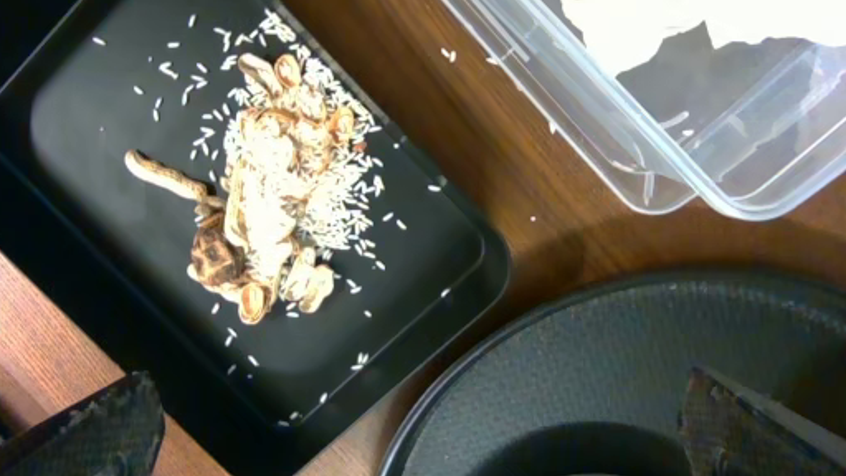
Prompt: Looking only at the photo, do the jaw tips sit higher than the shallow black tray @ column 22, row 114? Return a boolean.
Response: false

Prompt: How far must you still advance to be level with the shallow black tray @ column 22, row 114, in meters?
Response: 0.213m

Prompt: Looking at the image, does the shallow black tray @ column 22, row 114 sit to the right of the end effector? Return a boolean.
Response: false

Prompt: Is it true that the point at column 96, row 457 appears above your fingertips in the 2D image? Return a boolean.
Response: false

